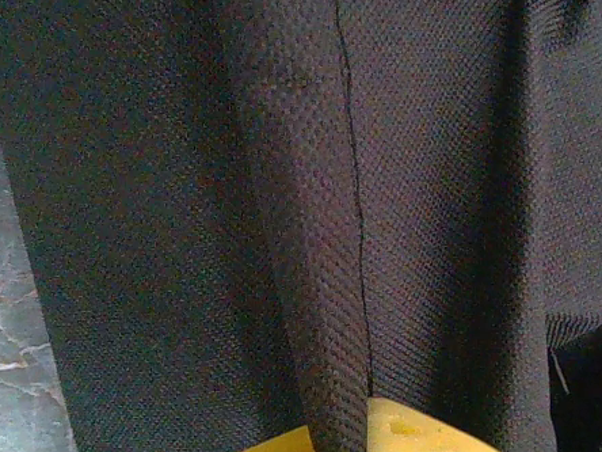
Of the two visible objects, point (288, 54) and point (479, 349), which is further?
point (479, 349)

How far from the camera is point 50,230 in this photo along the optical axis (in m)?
0.126

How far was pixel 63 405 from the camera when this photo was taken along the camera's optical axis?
0.180m

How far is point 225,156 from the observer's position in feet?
0.367

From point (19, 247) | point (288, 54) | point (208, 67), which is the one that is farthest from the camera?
point (19, 247)

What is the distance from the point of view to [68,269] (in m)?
0.127

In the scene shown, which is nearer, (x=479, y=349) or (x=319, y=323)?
(x=319, y=323)

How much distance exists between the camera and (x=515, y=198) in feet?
0.394

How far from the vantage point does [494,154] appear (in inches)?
4.90

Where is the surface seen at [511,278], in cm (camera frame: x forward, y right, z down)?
(11.7, 4.8, 1.2)

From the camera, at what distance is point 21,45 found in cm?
11.5

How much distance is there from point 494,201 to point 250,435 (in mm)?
80

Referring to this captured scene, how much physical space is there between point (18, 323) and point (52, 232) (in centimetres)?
5.9

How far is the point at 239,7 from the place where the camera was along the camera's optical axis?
0.068 m

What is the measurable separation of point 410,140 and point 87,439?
10.8 centimetres

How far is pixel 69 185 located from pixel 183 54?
0.128 feet

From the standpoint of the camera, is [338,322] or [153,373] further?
[153,373]

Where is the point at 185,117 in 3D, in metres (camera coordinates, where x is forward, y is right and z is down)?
(0.112, -0.024, -0.022)

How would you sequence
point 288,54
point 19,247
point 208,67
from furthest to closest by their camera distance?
point 19,247
point 208,67
point 288,54

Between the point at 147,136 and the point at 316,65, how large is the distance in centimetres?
5.7

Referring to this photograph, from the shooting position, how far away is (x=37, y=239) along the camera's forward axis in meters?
0.128

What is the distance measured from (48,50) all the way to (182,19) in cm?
3.0

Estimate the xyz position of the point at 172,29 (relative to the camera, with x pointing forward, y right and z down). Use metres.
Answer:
(0.108, -0.025, -0.039)
